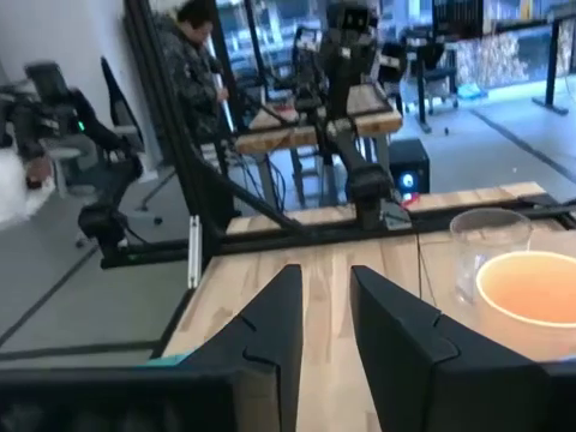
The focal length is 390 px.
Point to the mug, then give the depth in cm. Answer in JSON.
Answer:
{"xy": [546, 299], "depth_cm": 29.4}

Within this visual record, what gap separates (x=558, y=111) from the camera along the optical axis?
4063mm

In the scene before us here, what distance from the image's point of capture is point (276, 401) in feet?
0.179

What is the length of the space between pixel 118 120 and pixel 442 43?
331.0 centimetres

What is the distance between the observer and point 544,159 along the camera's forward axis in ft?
10.057

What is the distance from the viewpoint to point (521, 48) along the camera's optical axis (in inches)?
164.72

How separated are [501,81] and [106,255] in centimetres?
479.7

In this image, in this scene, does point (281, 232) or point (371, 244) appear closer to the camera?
point (371, 244)

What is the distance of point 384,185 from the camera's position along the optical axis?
0.773m

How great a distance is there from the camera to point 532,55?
4.205 metres

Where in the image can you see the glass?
(493, 240)

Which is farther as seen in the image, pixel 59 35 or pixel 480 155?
pixel 59 35

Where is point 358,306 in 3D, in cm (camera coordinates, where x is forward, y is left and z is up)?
(10.0, -1.8, -2.3)

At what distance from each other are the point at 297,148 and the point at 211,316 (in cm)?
132.5

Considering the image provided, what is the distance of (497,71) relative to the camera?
4.347 metres

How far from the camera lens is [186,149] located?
0.794 m

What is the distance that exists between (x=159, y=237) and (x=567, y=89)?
4598 millimetres

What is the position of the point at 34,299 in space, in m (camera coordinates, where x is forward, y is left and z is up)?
(2.613, 1.675, -0.551)

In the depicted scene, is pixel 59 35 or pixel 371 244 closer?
pixel 371 244
